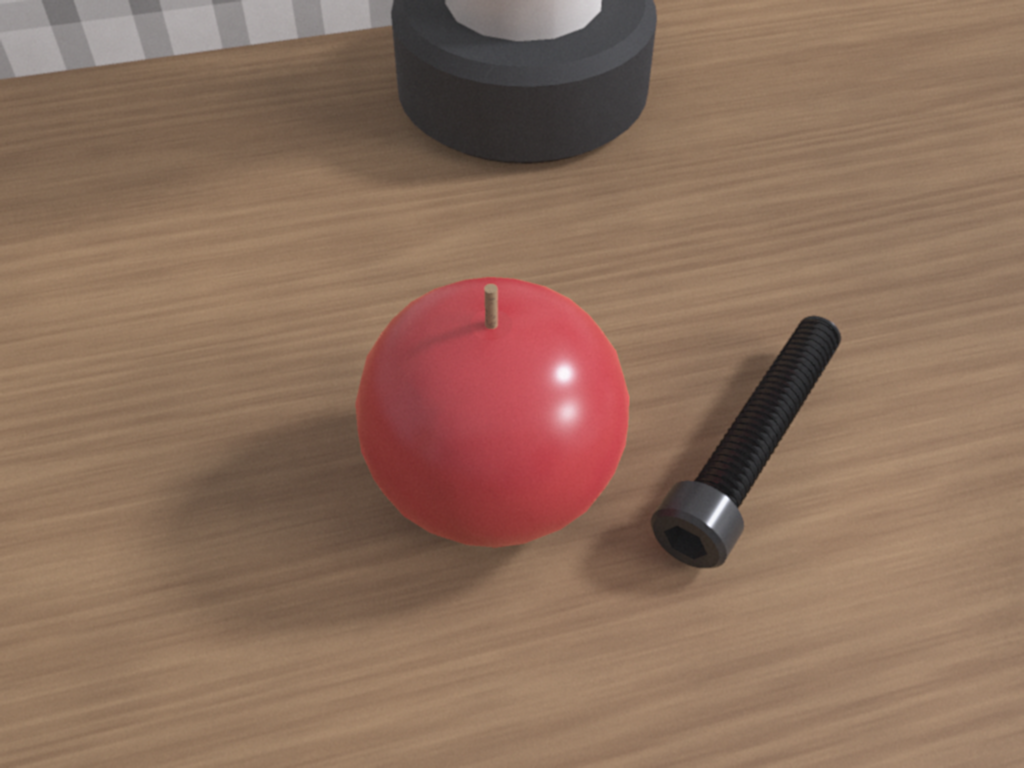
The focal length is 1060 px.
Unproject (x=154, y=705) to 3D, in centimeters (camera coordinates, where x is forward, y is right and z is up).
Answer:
(21.7, -7.4, -6.6)

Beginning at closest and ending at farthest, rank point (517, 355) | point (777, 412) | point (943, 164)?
point (517, 355)
point (777, 412)
point (943, 164)

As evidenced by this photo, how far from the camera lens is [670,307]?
29.2cm

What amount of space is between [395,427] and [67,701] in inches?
3.51

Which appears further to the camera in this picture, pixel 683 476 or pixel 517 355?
pixel 683 476

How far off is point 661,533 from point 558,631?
32 mm

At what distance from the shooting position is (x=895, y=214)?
31.8 cm

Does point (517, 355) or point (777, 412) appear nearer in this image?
point (517, 355)

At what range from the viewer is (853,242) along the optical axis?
309 millimetres

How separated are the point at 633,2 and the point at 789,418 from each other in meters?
0.152

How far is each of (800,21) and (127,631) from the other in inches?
12.19

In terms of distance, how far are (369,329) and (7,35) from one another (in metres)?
0.350

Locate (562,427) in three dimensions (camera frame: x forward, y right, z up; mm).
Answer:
(207, 10, -9)

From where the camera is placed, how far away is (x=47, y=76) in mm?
363

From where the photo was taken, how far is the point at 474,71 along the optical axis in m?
0.308

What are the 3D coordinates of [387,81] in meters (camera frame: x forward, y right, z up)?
(0.362, -0.043, 0.104)

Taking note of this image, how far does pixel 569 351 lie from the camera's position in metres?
0.212

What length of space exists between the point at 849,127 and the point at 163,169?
22.1 cm

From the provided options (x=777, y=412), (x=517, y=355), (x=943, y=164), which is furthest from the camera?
(x=943, y=164)

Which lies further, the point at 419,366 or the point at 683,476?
the point at 683,476

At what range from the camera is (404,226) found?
1.028 ft

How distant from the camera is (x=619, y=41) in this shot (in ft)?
1.033

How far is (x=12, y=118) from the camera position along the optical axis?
0.347m
